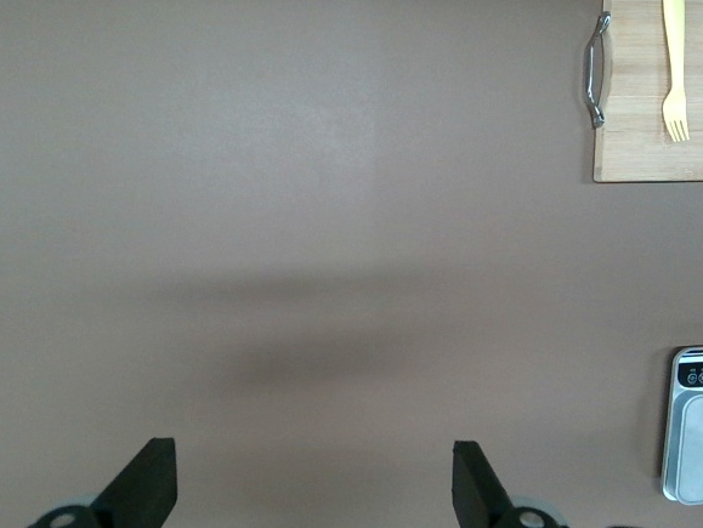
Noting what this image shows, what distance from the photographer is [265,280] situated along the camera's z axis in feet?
1.671

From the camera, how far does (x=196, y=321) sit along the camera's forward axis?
19.96 inches

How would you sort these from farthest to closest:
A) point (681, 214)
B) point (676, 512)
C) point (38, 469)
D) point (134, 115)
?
point (676, 512) > point (681, 214) > point (38, 469) > point (134, 115)

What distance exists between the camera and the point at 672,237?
555mm

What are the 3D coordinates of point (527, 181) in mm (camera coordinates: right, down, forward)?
(195, -92, 525)

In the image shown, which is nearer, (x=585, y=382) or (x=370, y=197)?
(x=370, y=197)

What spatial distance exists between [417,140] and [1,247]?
0.444 metres

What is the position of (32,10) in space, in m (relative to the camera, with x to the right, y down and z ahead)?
(-0.304, -0.242, 0.446)

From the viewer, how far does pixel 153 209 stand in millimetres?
485

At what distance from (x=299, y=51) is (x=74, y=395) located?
43.8 centimetres

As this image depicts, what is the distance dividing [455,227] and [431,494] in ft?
1.072

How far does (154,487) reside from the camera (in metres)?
0.132

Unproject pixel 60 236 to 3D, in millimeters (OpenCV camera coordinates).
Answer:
(-301, -29, 479)

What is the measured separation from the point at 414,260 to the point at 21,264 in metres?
0.414

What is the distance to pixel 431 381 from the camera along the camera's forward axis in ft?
1.796

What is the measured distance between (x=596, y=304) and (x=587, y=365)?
77 mm

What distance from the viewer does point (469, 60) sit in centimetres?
49.8

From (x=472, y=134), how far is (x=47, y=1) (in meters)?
0.439

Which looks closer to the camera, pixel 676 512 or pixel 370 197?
pixel 370 197

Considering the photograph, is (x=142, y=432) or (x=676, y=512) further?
(x=676, y=512)

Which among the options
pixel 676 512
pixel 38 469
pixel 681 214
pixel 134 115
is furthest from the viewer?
pixel 676 512

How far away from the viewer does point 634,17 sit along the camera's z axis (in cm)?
50.7

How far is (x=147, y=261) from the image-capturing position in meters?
0.492
